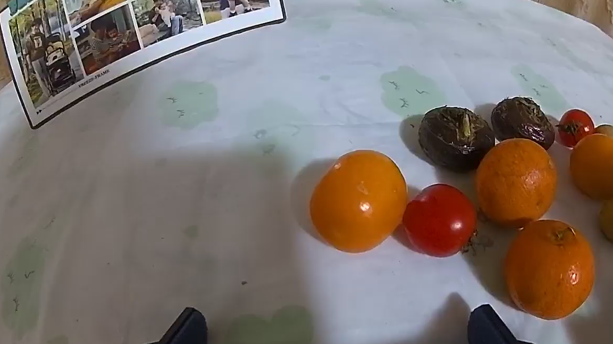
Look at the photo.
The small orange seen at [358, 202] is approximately 3 cm in width.
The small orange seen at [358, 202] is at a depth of 10 cm.
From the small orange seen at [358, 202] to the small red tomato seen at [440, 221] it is 3 cm.
